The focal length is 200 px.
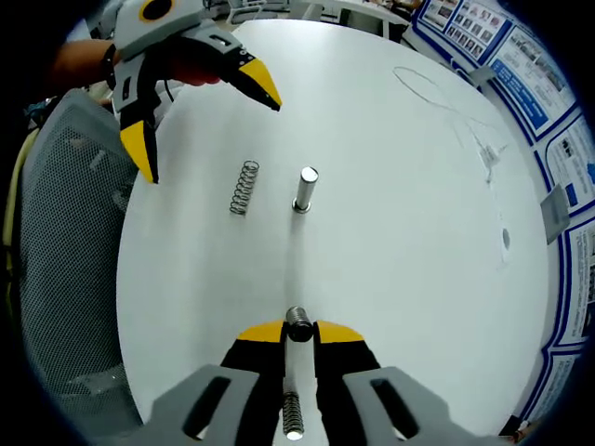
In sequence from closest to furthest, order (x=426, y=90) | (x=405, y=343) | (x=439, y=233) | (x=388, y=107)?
1. (x=405, y=343)
2. (x=439, y=233)
3. (x=388, y=107)
4. (x=426, y=90)

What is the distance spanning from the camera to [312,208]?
0.185 m

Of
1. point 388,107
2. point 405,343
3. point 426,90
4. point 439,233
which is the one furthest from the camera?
point 426,90

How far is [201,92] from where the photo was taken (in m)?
0.216

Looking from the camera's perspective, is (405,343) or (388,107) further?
(388,107)

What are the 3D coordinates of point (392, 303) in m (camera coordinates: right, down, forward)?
(0.091, 0.073, 0.169)

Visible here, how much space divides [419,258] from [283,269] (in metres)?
0.145

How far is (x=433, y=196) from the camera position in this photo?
0.679ft

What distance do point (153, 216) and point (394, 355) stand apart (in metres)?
0.291

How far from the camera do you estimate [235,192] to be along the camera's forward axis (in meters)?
0.178

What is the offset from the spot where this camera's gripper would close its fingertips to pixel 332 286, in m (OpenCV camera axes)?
(0.024, -0.011, 0.043)

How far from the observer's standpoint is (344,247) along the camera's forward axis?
178 millimetres

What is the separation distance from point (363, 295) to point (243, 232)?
125 mm

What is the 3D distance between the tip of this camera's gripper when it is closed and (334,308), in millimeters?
47

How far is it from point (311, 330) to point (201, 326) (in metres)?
0.106

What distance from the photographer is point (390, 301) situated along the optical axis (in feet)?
0.557

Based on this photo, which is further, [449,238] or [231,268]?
[449,238]

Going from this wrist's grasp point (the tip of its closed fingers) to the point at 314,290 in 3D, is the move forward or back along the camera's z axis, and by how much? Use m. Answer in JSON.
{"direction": "forward", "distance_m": 0.040}

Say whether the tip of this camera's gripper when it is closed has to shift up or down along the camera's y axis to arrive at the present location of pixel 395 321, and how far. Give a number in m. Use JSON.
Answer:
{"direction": "down", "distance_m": 0.030}

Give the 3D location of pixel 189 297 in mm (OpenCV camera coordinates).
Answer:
(-103, 63, 152)

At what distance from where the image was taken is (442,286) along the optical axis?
0.179 metres

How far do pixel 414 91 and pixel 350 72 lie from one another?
143 mm

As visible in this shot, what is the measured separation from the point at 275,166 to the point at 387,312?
0.184 m

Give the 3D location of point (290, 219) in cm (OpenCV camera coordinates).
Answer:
(-1.0, -0.9, 18.0)

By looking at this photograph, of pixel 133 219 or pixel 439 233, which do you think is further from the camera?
pixel 439 233

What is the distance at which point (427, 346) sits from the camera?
160 mm

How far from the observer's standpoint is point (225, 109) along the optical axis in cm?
20.8
